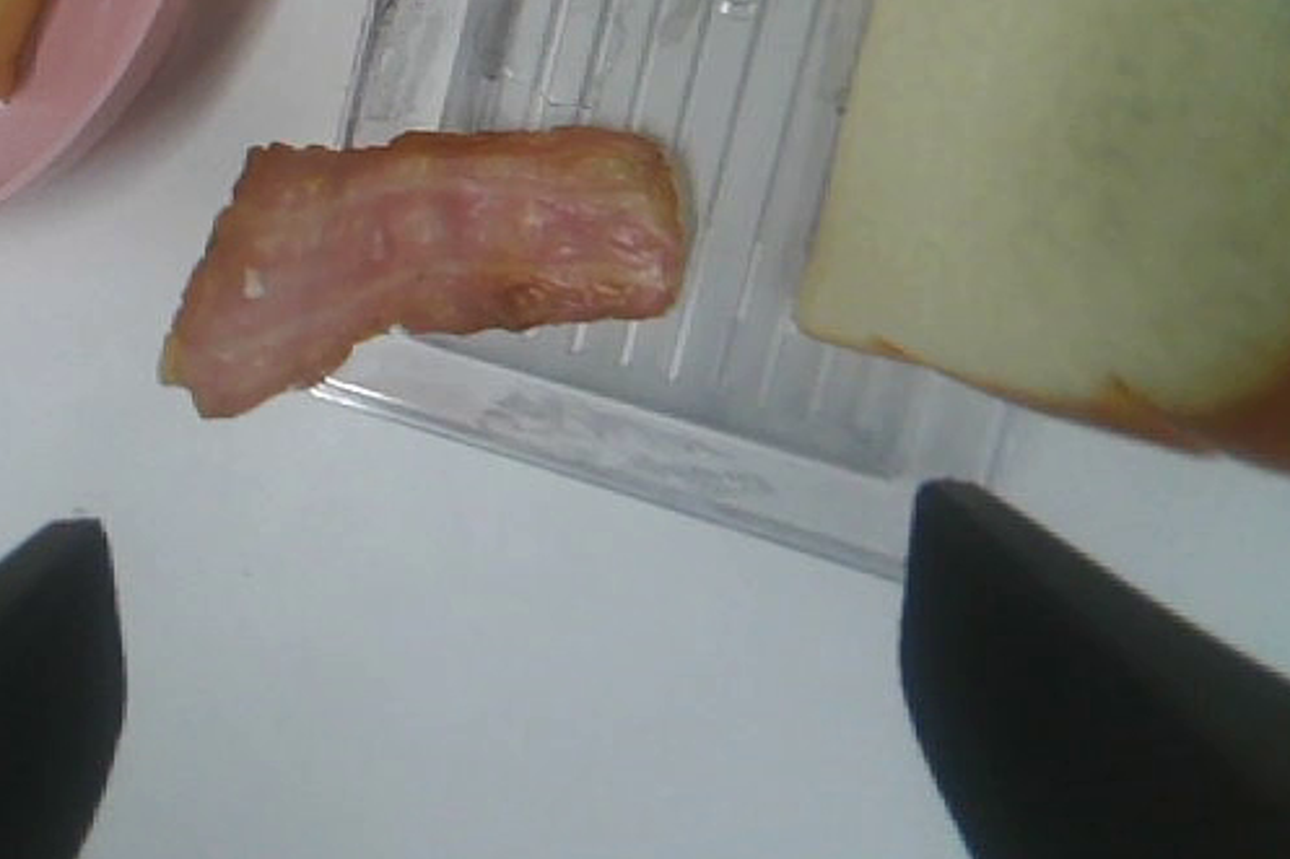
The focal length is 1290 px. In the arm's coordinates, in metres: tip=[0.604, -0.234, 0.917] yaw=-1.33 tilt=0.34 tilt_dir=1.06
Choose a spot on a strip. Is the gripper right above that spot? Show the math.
Strip: at (432, 232)
Spot straight below the gripper: (665, 305)
Offset right in the image ≈ -0.046 m
Offset up in the image ≈ 0.017 m
Image right, in the arm's axes = (cos(yaw), sin(yaw)) = (cos(-1.33), sin(-1.33)) = (0.238, -0.971)
Image up, in the arm's axes = (-sin(yaw), cos(yaw)) = (0.971, 0.238)
Move = offset right × image right + offset up × image up = -0.046 × (0.238, -0.971) + 0.017 × (0.971, 0.238) = (0.006, 0.049) m
New position = tip + move = (0.604, -0.234) + (0.006, 0.049) = (0.610, -0.185) m
Length of the move = √(0.006² + 0.049²) = 0.049 m
Lined up (within 0.02 m)? 0.049 ≥ 0.02, so no
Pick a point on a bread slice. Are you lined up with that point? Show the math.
Bread slice: at (1073, 206)
Spot straight below the gripper: (665, 305)
Offset right in the image ≈ 0.065 m
Offset up in the image ≈ 0.030 m
Image right, in the arm's axes = (cos(yaw), sin(yaw)) = (cos(-1.33), sin(-1.33)) = (0.238, -0.971)
Image up, in the arm's axes = (-sin(yaw), cos(yaw)) = (0.971, 0.238)
Move = offset right × image right + offset up × image up = 0.065 × (0.238, -0.971) + 0.030 × (0.971, 0.238) = (0.045, -0.056) m
New position = tip + move = (0.604, -0.234) + (0.045, -0.056) = (0.649, -0.290) m
Length of the move = √(0.045² + (-0.056)²) = 0.072 m
Lined up (within 0.02 m)? 0.072 ≥ 0.02, so no
